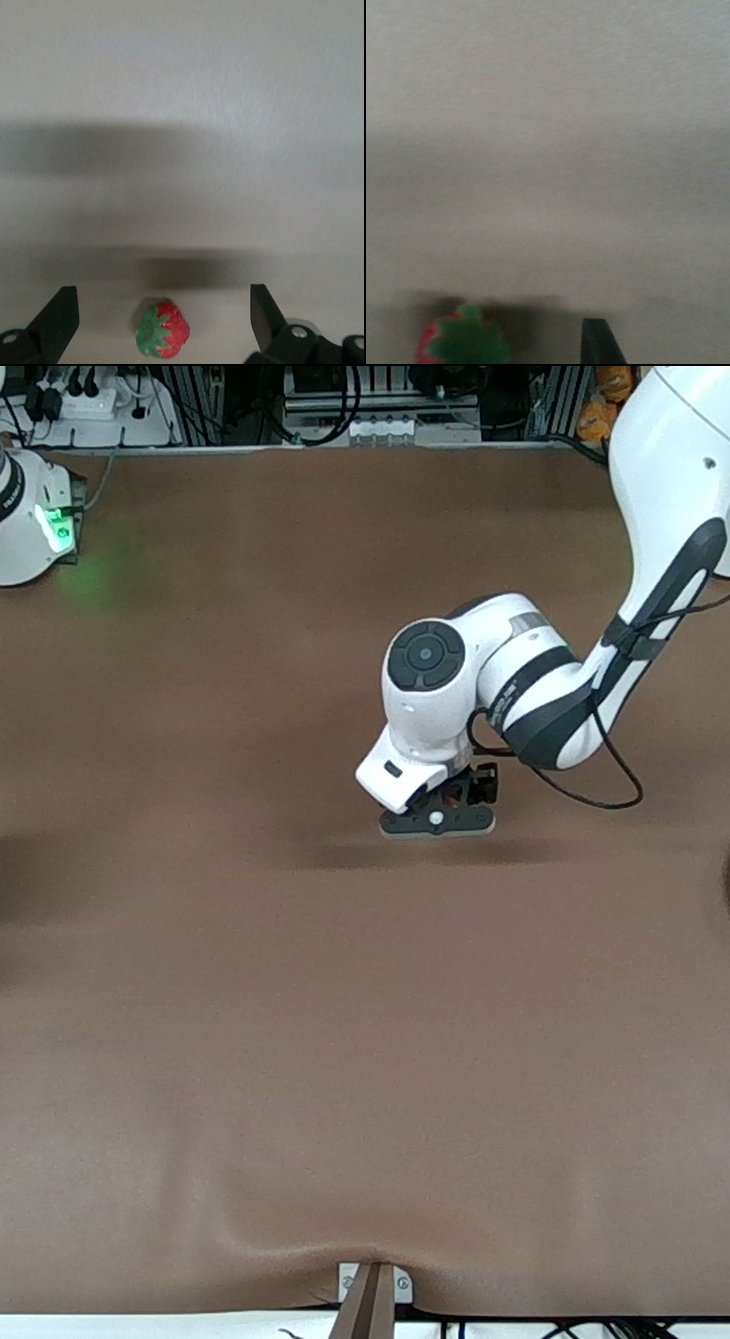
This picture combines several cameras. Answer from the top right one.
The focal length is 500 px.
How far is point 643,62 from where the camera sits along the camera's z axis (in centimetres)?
16.0

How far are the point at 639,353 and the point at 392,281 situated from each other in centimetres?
9.0

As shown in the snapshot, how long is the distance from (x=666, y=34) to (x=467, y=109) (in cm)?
6.7

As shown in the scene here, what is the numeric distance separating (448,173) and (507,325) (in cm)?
5.8

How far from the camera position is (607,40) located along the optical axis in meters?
0.159

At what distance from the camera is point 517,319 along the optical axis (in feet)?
0.576

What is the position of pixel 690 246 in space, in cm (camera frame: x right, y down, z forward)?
(4.7, 2.1, 17.2)

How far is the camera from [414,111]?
0.161 meters

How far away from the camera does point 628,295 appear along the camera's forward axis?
175 millimetres

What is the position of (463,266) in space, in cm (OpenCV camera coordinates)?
(-3.0, 2.9, 17.2)

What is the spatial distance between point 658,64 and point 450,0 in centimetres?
6.9

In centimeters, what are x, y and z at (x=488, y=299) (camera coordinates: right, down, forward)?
(-2.1, 4.1, 17.4)

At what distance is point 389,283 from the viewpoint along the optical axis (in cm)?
17.3

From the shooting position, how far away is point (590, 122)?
0.163 metres

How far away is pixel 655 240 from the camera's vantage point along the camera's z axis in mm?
171

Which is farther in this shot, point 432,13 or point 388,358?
point 388,358

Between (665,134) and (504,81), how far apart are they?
5.4cm

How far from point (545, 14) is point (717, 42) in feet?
0.178

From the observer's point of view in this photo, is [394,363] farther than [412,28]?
Yes

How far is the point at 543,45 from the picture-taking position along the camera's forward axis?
0.159m

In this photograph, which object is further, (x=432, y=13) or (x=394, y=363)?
(x=394, y=363)
